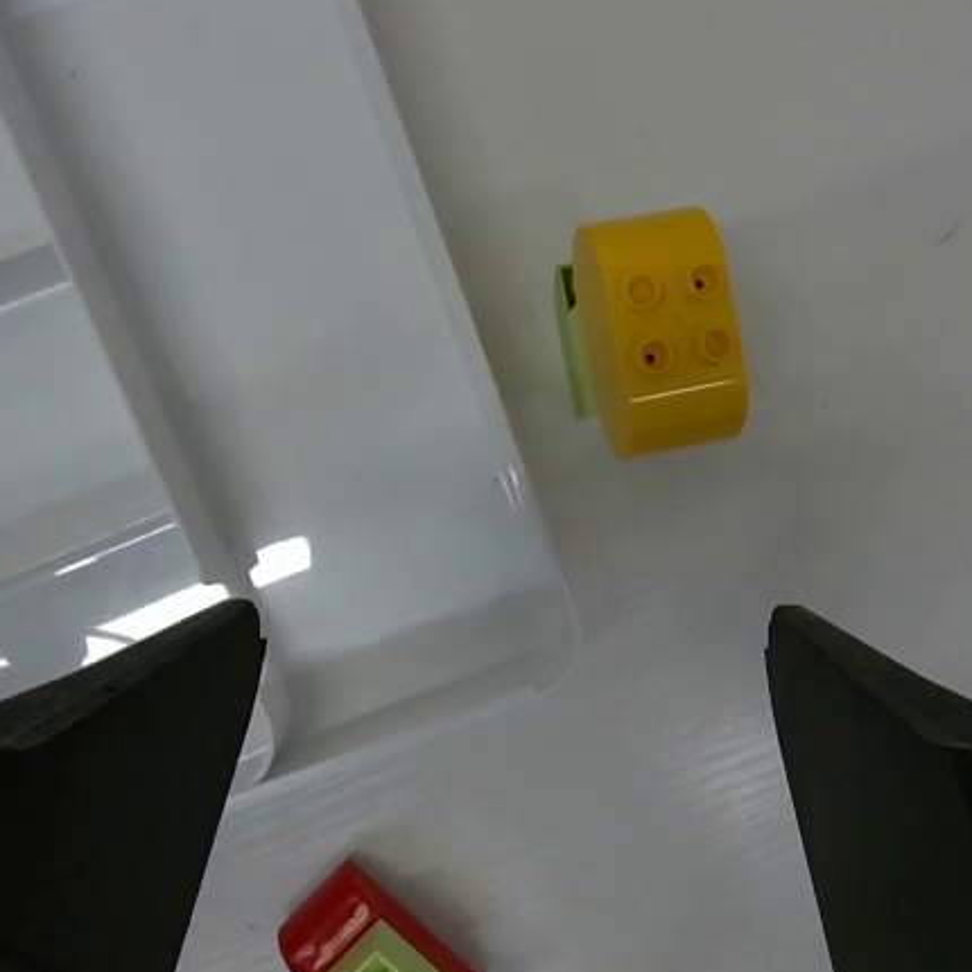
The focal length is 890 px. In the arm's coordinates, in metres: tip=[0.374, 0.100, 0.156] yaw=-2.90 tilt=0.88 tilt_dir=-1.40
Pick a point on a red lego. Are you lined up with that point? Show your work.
Red lego: pixel (335, 914)
Where the gripper would land, going straight down: (491, 575)
Error right in the image ≈ -0.048 m
Error up in the image ≈ -0.102 m
Image right, in the arm's axes = (cos(yaw), sin(yaw)) = (cos(-2.90), sin(-2.90)) = (-0.971, -0.239)
Image up, in the arm's axes = (-sin(yaw), cos(yaw)) = (0.239, -0.971)
Move = error right * image right + error up * image up = -0.048 * (-0.971, -0.239) + (-0.102) * (0.239, -0.971) = (0.022, 0.111) m
New position = tip + move = (0.374, 0.100) + (0.022, 0.111) = (0.396, 0.211) m
Length of the move = sqrt(0.022^2 + 0.111^2) = 0.113 m
Lined up (within 0.02 m)? 0.113 >= 0.02, so no
